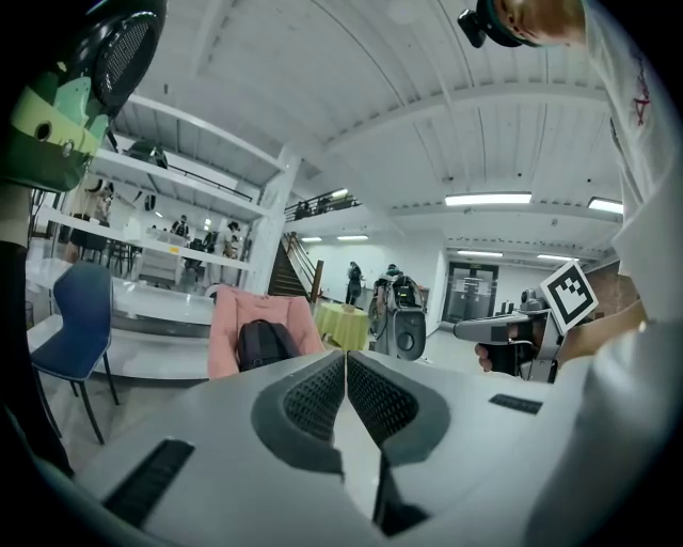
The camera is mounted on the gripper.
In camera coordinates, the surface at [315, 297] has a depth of 451cm.
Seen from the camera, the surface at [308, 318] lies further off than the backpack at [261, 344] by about 39cm.
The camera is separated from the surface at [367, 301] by 448cm.
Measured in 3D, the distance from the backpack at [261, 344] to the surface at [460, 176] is 299cm.
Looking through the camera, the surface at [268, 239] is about 115cm away.
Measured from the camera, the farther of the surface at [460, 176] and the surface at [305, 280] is the surface at [305, 280].
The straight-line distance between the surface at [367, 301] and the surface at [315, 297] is 149cm.
